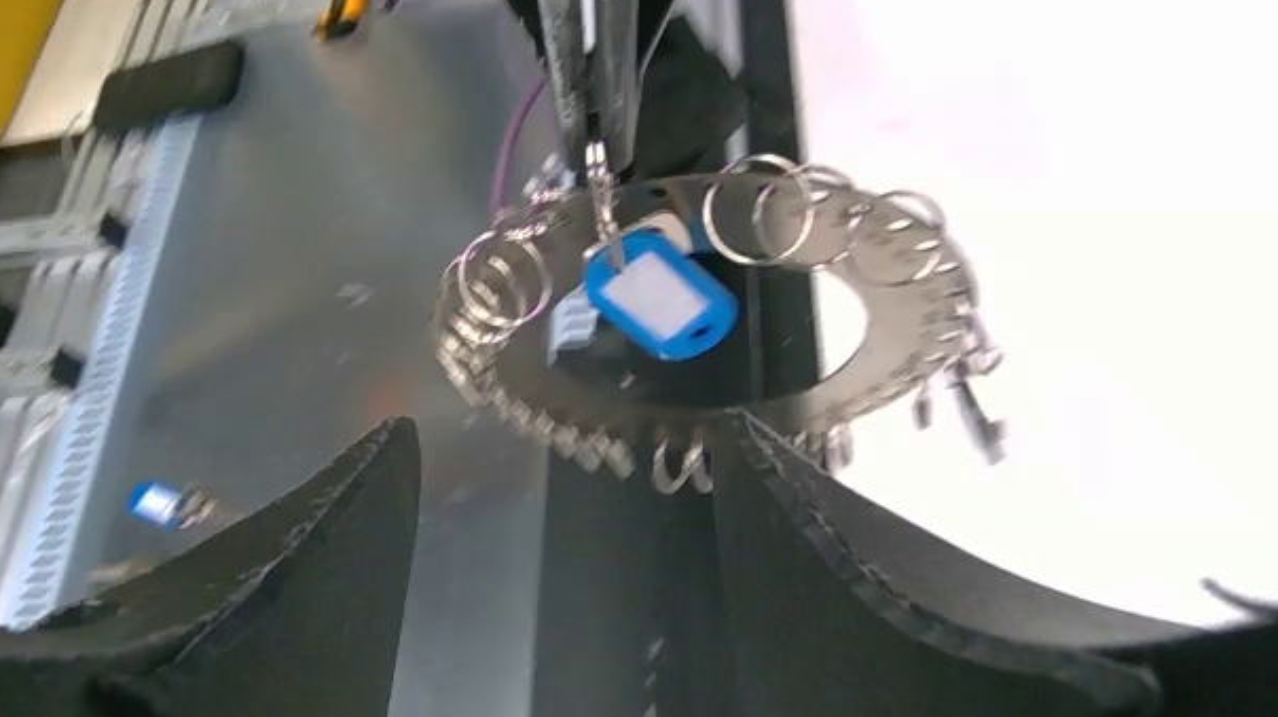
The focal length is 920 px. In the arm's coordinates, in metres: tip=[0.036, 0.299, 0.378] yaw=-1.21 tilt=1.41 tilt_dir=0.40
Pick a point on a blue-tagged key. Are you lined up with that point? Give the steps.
Blue-tagged key: at (659, 299)
Spot straight below the gripper: (762, 712)
Gap right in the image ≈ 0.012 m (measured in the arm's xy plane; from this camera angle, the point appears left of the landing spot)
Gap up in the image ≈ 0.043 m
Image right, in the arm's axes = (cos(yaw), sin(yaw)) = (cos(-1.21), sin(-1.21)) = (0.353, -0.936)
Image up, in the arm's axes = (-sin(yaw), cos(yaw)) = (0.936, 0.353)
Move = gap right × image right + gap up × image up = 0.012 × (0.353, -0.936) + 0.043 × (0.936, 0.353) = (0.044, 0.004) m
Goal = tip + move = (0.036, 0.299) + (0.044, 0.004) = (0.080, 0.303) m
Distance to move = √(0.044² + 0.004²) = 0.044 m
Lined up (within 0.02 m)? 0.044 ≥ 0.02, so no
